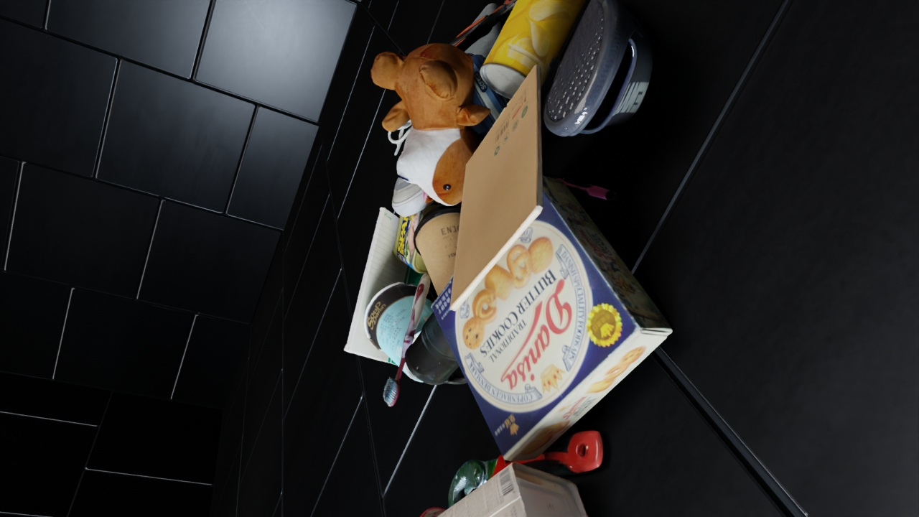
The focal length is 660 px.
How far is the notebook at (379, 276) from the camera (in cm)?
97.7
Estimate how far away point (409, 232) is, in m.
0.90
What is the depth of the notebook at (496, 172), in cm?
61.5
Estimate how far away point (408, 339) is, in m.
0.79
